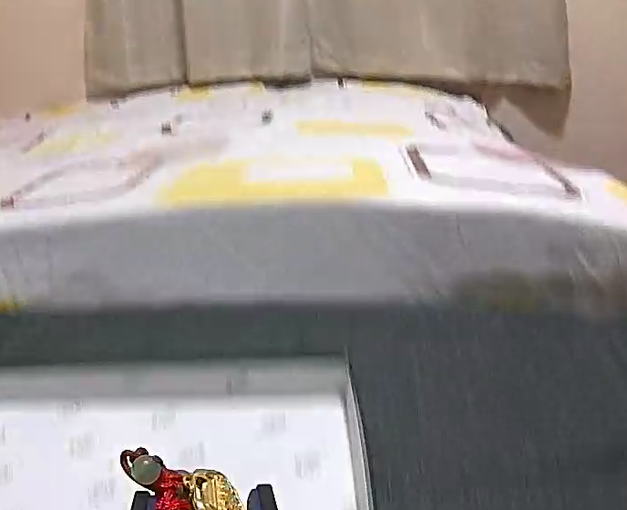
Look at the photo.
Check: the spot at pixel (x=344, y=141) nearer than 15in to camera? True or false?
False
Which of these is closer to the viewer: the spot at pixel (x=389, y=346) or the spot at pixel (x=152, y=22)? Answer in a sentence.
The spot at pixel (x=389, y=346) and the spot at pixel (x=152, y=22) differ in depth, and the closer of them is the spot at pixel (x=389, y=346).
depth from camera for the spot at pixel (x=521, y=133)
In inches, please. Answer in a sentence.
Measured from the camera, the spot at pixel (x=521, y=133) is 76.0in away.
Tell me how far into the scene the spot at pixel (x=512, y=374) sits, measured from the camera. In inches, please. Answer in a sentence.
The distance from the camera to the spot at pixel (x=512, y=374) is 16.5in.
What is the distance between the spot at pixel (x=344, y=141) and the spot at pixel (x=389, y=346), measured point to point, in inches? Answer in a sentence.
From the spot at pixel (x=344, y=141) to the spot at pixel (x=389, y=346) it is 19.2in.
